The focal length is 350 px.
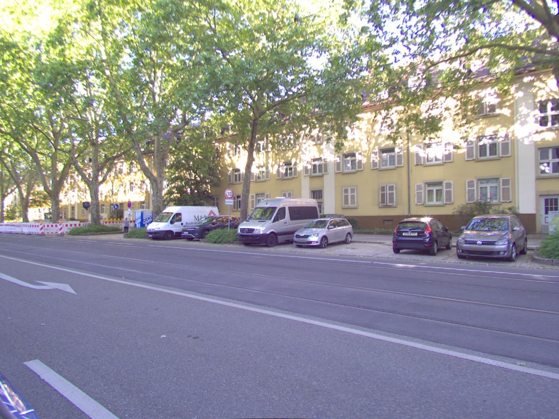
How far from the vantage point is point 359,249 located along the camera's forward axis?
17.0 m

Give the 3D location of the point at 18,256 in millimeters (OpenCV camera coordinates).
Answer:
(-10428, 1837, 13807)

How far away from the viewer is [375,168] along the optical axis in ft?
93.9

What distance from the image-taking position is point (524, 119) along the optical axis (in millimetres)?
22428

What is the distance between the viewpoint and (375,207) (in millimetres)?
28619

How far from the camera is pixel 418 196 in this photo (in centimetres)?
2653

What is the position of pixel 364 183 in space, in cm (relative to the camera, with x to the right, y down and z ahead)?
(711, -215, 2925)

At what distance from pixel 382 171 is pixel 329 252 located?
1473 centimetres

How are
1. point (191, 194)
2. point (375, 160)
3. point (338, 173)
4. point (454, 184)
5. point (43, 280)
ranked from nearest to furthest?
point (43, 280)
point (454, 184)
point (375, 160)
point (338, 173)
point (191, 194)

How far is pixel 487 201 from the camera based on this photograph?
23.5 meters

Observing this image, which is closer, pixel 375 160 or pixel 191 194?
pixel 375 160

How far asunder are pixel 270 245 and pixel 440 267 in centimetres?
951

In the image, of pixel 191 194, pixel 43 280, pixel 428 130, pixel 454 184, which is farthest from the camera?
pixel 191 194

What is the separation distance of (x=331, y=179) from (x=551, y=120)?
1557cm

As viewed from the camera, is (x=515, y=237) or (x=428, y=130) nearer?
(x=515, y=237)

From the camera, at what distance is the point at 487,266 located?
10.8 metres

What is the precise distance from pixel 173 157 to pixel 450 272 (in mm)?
35903

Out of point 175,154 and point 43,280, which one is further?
point 175,154

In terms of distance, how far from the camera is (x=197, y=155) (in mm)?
36201

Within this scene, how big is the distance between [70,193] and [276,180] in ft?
159

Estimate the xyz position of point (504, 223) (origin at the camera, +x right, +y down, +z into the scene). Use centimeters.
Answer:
(843, 50, 1317)

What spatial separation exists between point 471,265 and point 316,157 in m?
22.3

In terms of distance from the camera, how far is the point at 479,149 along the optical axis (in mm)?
24300
